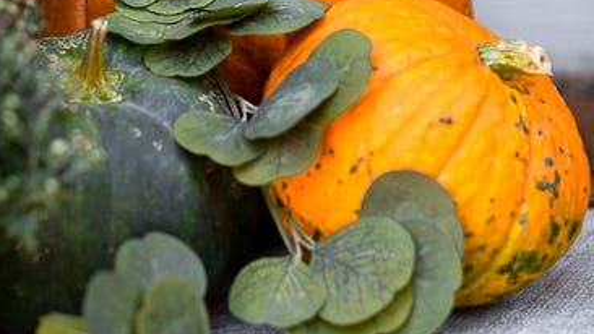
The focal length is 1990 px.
* **spatial distance the point at x=516, y=320 to the orange pumpkin stem @ x=515, y=59:** 0.2 m
* **lens-to-orange pumpkin stem @ x=515, y=59 distance:** 1.4 m
* **the point at x=190, y=28 z distance from camera:** 1.4 m
* **the point at x=396, y=195 depth from viewpoint:** 1.3 m
